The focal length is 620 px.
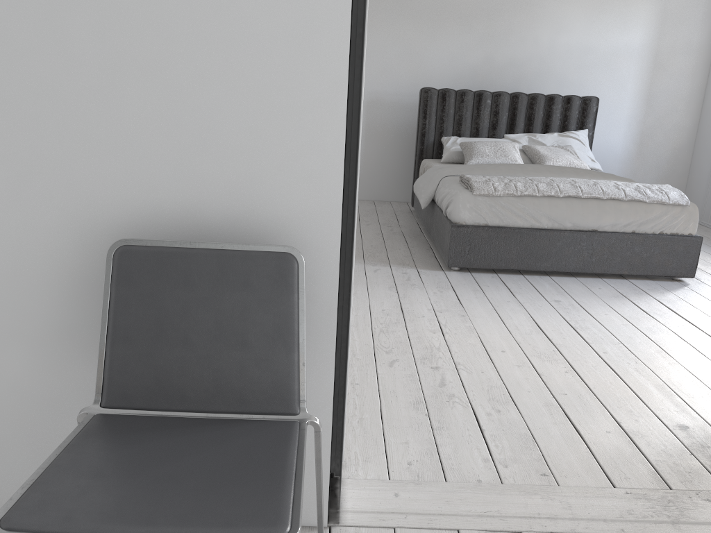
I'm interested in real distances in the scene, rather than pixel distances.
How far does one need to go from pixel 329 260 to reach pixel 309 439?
1.57 feet

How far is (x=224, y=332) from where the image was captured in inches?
51.8

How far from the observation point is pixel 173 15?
1.29 m

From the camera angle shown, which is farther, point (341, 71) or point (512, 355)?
point (512, 355)

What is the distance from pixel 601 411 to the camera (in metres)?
2.33

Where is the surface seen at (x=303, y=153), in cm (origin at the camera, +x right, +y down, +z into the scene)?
(-12, -25, 137)

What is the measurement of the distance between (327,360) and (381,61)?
16.7ft

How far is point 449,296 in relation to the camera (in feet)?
11.6

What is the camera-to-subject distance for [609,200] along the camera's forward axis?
12.9 ft

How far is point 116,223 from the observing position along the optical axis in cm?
141

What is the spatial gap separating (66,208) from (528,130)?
5.07 m

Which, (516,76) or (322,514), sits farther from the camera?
(516,76)

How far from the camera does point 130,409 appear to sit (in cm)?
132

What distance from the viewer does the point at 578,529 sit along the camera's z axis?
1684 millimetres

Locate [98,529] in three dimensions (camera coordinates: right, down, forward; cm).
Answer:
(-39, 41, 94)

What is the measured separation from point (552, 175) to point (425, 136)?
151 cm

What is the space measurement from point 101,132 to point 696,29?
6424 mm

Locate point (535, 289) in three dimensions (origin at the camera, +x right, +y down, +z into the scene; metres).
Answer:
(1.11, 0.15, 3.80)

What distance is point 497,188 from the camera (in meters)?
3.92

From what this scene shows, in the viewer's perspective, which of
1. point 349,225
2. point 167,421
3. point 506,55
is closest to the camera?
point 167,421

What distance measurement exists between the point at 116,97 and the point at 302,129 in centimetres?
41

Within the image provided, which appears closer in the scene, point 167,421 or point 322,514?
point 167,421

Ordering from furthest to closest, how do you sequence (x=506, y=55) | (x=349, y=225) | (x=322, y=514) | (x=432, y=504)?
(x=506, y=55) → (x=432, y=504) → (x=349, y=225) → (x=322, y=514)
